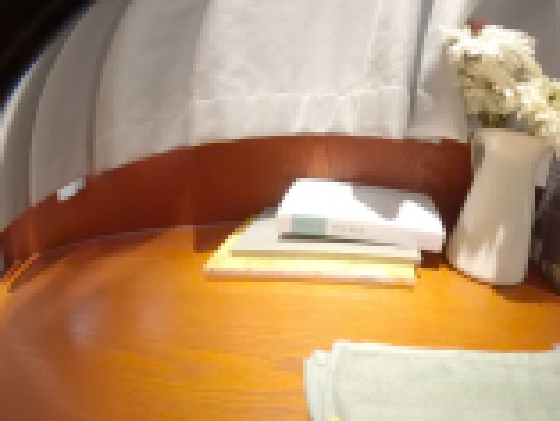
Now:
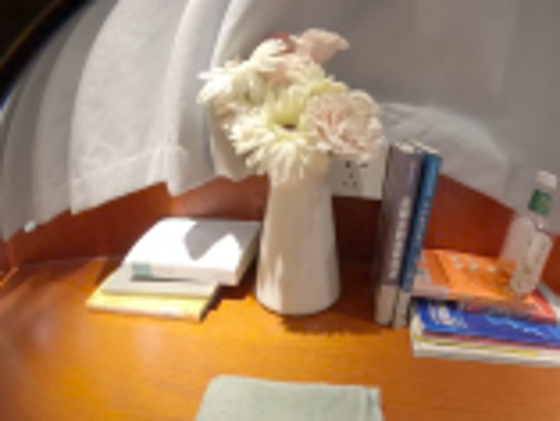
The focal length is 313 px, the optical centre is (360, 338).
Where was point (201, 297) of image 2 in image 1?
[409, 262]
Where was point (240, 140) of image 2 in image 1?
[534, 109]
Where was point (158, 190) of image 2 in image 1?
[291, 146]
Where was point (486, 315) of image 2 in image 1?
out of view
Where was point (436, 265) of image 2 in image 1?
out of view
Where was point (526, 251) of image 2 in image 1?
out of view
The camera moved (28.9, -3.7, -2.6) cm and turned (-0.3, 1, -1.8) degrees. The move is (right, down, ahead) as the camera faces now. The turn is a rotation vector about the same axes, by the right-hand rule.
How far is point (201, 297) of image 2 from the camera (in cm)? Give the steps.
In image 1: (409, 262)
Lens distortion: too large to triangulate
Estimated depth: about 41.5 cm
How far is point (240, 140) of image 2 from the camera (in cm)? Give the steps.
In image 1: (534, 109)
Lens distortion: too large to triangulate
Estimated depth: about 23.5 cm
